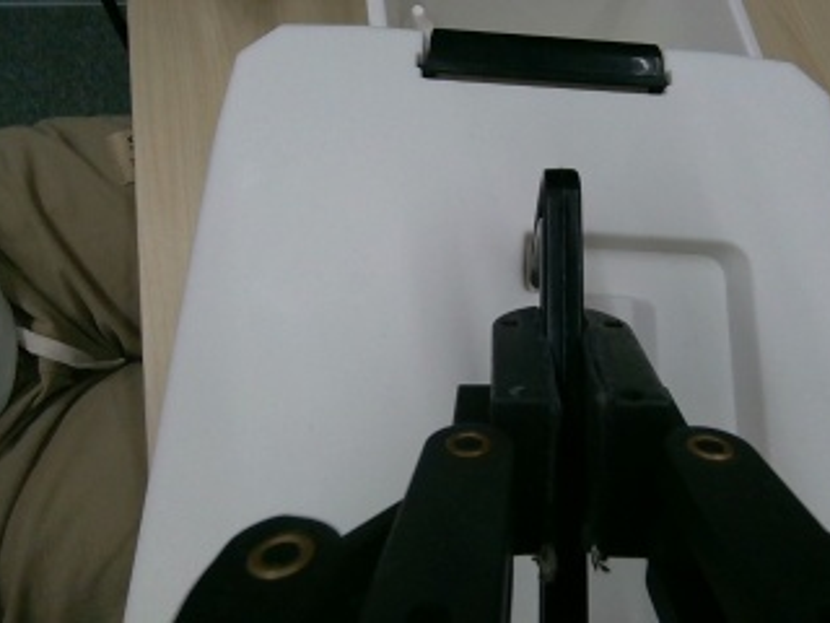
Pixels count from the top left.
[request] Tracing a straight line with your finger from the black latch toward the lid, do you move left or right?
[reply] Left.
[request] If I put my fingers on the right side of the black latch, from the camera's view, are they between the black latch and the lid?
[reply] No.
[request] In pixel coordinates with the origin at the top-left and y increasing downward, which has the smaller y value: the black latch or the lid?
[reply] The black latch.
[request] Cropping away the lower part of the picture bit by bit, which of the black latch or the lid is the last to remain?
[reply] The black latch.
